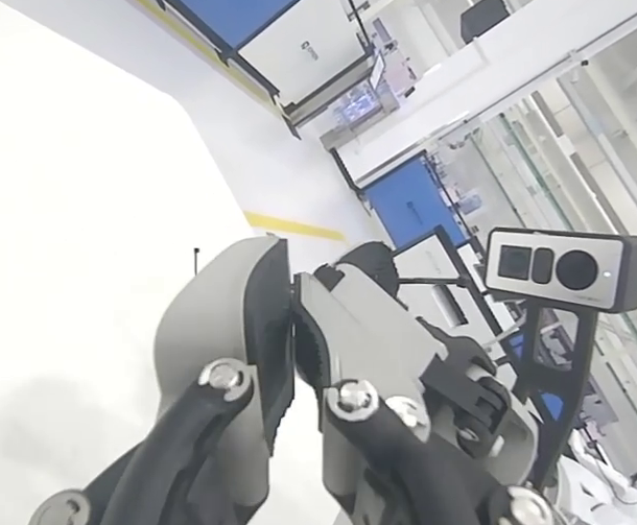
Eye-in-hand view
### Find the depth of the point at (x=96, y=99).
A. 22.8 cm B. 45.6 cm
B

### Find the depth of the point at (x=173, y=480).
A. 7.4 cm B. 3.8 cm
A

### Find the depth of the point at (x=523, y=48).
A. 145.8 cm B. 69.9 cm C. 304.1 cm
C

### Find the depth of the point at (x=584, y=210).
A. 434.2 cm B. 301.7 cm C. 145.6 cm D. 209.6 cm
A

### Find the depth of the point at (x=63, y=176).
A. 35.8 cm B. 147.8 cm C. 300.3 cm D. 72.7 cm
A

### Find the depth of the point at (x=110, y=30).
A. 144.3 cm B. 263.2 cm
A

